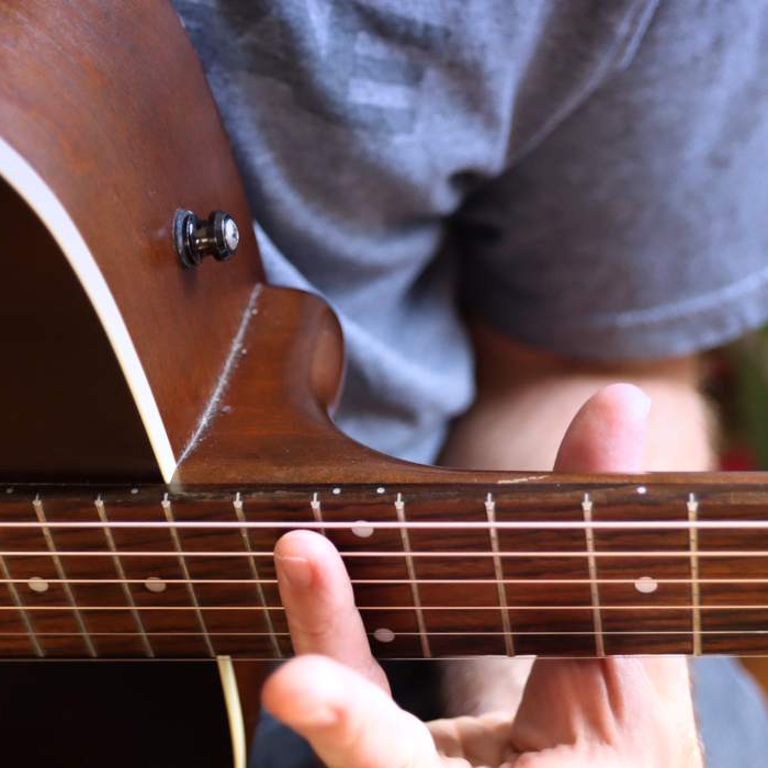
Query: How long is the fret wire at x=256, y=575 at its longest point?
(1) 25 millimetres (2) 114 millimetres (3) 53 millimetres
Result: 3
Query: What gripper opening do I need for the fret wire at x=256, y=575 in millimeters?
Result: 2 millimetres
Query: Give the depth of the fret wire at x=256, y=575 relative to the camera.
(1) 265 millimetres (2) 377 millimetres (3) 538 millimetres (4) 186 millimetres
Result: 3
